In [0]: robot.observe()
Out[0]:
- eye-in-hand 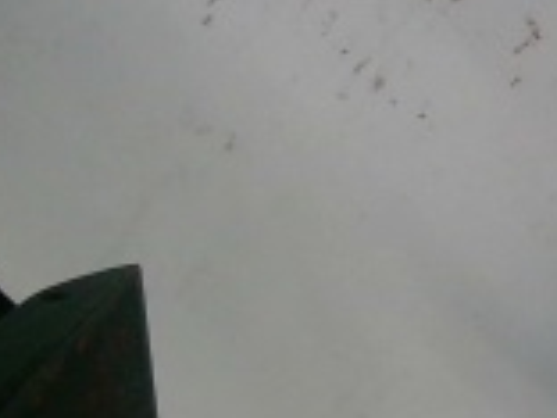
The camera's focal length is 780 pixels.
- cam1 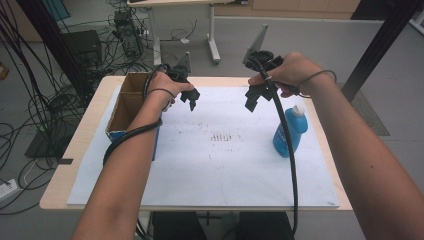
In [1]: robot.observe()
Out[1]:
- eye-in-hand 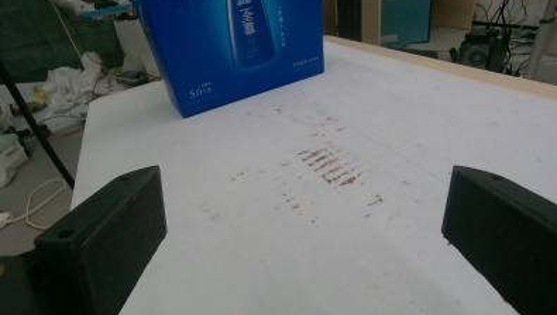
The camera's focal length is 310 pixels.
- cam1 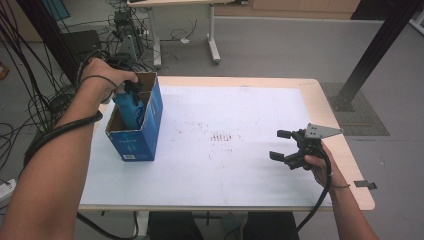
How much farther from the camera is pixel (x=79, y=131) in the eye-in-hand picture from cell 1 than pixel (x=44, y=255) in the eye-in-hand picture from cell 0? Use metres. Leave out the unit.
1.899
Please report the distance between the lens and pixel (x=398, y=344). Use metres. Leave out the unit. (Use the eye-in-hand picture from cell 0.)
0.339
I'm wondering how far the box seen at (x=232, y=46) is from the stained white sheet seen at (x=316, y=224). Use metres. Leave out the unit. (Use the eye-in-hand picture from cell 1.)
0.296
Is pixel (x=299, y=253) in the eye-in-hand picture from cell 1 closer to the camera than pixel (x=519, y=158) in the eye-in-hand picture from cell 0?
yes
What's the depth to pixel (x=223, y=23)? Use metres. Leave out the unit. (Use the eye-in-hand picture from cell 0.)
0.338
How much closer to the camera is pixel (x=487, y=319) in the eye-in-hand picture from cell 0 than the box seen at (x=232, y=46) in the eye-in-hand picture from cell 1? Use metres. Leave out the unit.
0.095
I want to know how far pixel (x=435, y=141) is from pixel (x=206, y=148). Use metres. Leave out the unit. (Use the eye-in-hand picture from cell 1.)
0.246
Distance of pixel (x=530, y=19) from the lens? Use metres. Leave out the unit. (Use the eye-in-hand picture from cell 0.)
0.310
